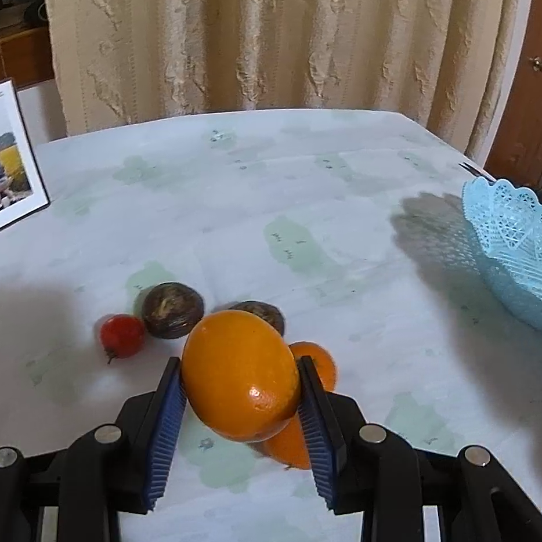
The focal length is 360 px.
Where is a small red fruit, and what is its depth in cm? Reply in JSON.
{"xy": [122, 336], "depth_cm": 20.9}
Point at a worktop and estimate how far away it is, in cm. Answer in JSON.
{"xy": [302, 194], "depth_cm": 35.5}
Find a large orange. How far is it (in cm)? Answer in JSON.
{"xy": [240, 376], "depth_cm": 10.1}
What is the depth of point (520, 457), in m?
0.163
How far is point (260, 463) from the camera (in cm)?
17.7
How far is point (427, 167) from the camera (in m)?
0.428
